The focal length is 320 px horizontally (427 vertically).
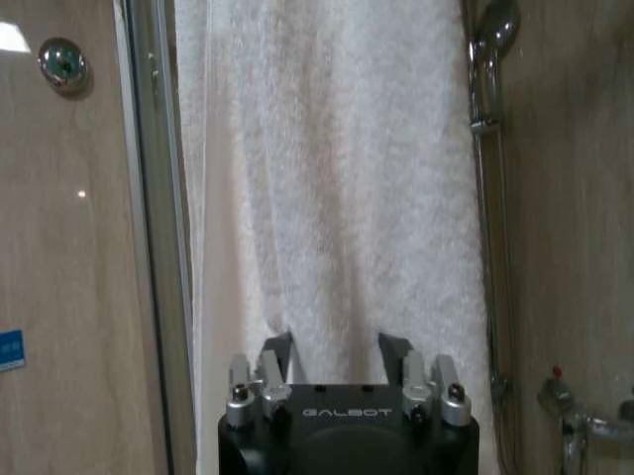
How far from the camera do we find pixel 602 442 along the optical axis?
0.688 m

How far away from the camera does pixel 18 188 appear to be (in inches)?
26.69

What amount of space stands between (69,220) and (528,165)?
1077 millimetres

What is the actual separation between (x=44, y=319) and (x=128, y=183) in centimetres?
28.1

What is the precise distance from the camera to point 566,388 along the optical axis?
75.4 cm

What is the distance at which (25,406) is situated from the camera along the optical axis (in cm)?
67.5

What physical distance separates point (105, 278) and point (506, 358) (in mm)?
1028

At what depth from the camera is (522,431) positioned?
0.852 meters

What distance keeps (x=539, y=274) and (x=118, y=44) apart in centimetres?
109.3

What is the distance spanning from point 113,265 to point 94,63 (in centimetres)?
35.4

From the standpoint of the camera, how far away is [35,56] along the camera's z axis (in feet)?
2.280

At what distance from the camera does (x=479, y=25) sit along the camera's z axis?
841mm

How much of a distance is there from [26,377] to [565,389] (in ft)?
3.951

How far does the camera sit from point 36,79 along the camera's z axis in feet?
2.277

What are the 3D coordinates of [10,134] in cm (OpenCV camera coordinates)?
(-65.7, -16.9, 67.4)

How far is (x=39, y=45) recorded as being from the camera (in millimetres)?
698

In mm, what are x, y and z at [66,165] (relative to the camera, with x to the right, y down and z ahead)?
(-573, -127, 716)

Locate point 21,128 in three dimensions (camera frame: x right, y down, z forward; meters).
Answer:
(-0.641, -0.180, 0.682)
